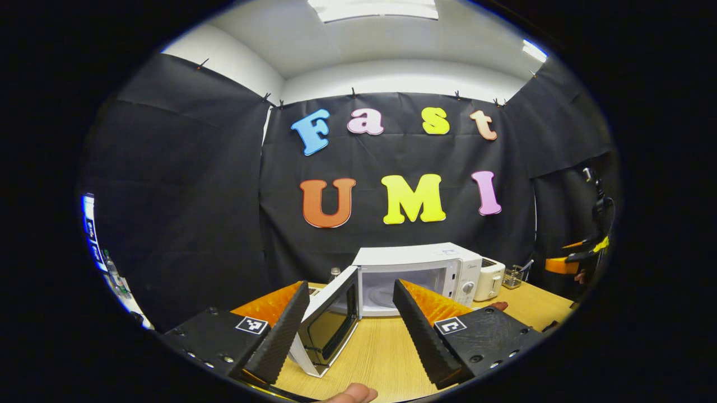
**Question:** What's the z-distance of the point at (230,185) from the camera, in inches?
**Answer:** 29.8 in

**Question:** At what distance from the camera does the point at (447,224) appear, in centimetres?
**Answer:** 86.1 cm

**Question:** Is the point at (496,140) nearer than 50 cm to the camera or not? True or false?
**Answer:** False

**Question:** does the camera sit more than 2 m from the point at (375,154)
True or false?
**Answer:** False

